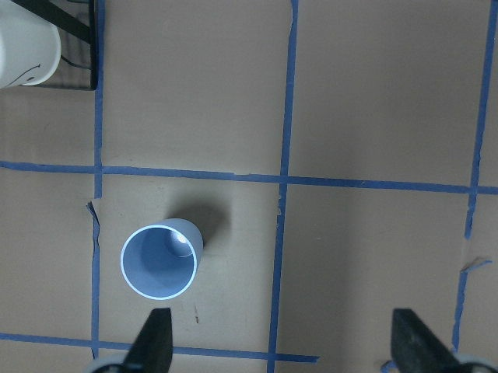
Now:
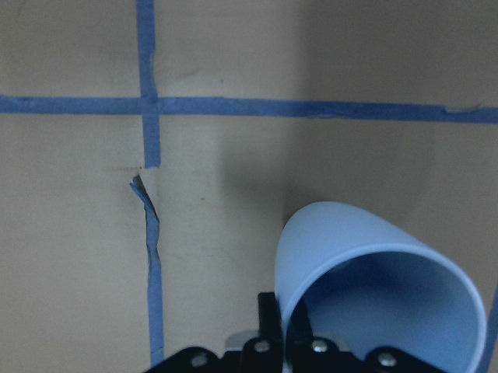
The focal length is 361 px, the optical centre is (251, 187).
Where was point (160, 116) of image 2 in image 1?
[103, 174]
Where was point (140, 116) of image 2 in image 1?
[93, 174]
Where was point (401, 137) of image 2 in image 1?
[215, 187]
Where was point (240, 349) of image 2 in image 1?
on the gripper
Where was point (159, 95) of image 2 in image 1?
[103, 165]
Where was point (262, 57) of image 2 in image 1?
[149, 150]
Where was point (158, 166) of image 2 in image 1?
[100, 198]
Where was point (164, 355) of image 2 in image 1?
[99, 301]
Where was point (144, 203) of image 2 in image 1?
[92, 216]
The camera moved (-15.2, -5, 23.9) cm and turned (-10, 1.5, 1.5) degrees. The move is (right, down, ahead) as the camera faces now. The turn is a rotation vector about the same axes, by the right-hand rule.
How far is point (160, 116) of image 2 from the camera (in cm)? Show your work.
In image 1: (103, 174)
Lens distortion: small
Without the rotation = (103, 174) rotated by (10, -1.5, -1.5) degrees = (87, 114)
Parallax in x = 87 - 160 = -73 px
Pixels from centre = 87 - 251 = -164 px
Depth = (focal length × move right - pixels from centre × move ahead) / parallax = (361 × (-15.2) - (-164) × 23.9) / (-73) = (-5487.2 - (-3919.6)) / (-73) = -1567.6 / (-73) = 21.5 cm
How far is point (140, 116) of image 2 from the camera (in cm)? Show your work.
In image 1: (93, 174)
Lens distortion: small
Without the rotation = (93, 174) rotated by (10, -1.5, -1.5) degrees = (77, 114)
Parallax in x = 77 - 140 = -63 px
Pixels from centre = 77 - 251 = -174 px
Depth = (focal length × move right - pixels from centre × move ahead) / parallax = (361 × (-15.2) - (-174) × 23.9) / (-63) = (-5487.2 - (-4158.6)) / (-63) = -1328.6 / (-63) = 21.1 cm
